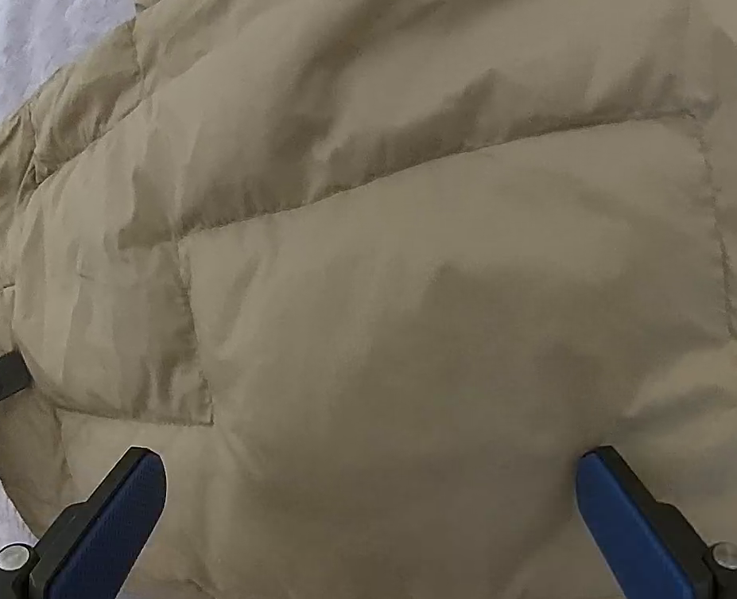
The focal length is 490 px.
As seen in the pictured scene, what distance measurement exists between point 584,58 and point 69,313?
19.7 centimetres

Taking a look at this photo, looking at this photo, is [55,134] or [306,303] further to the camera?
[55,134]

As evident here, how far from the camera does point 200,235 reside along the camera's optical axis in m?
0.139

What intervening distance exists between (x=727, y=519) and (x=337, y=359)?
108 mm

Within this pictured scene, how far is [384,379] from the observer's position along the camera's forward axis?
0.118 metres

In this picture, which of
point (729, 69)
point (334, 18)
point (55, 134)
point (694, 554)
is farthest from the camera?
point (55, 134)

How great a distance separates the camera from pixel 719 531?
0.088m

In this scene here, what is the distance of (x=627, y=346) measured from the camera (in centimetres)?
10.0

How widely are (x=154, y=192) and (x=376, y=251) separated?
7.9 cm

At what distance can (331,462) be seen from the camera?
12.2cm

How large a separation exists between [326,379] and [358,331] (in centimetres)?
1.5

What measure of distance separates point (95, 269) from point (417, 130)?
0.125 metres

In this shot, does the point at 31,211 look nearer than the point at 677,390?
No

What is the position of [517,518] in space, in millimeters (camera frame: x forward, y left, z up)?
(109, -36, -54)

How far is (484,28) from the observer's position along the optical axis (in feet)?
0.356

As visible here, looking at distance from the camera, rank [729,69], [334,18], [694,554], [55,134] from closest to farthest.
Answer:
[694,554] < [729,69] < [334,18] < [55,134]

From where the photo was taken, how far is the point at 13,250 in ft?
0.637

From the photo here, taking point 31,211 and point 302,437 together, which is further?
point 31,211

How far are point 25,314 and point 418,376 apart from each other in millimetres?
186

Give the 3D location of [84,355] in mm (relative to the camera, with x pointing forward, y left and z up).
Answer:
(168, 110, -21)

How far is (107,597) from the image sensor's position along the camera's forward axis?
0.245 ft

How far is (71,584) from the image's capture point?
0.063 m

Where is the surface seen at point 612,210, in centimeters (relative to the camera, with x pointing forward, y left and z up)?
(10.3, -5.7, 2.1)
